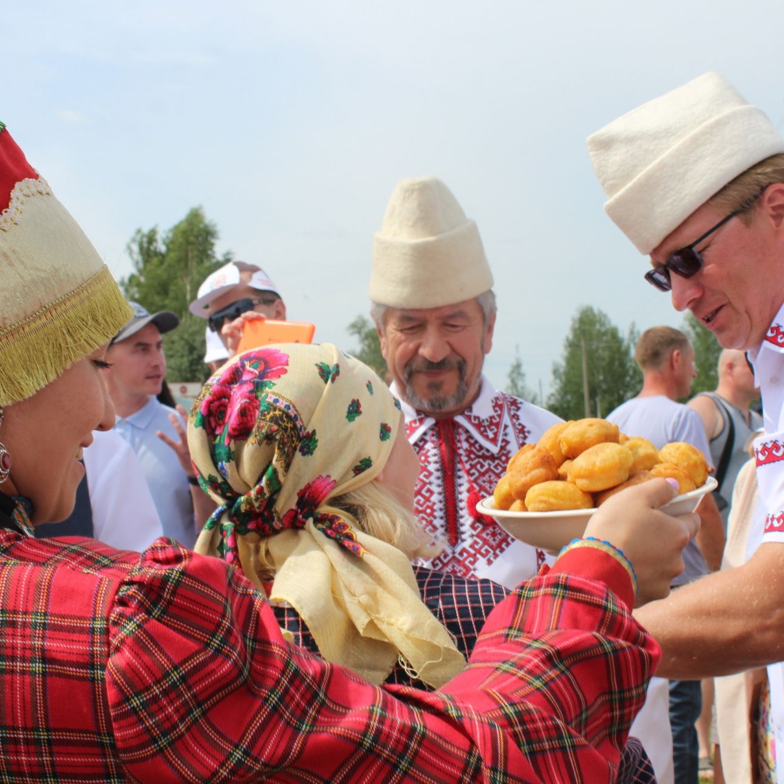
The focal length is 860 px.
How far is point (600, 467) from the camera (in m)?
2.027
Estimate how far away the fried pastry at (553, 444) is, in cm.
227.3
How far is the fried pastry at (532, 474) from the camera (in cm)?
222.7
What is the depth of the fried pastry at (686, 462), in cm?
214.5
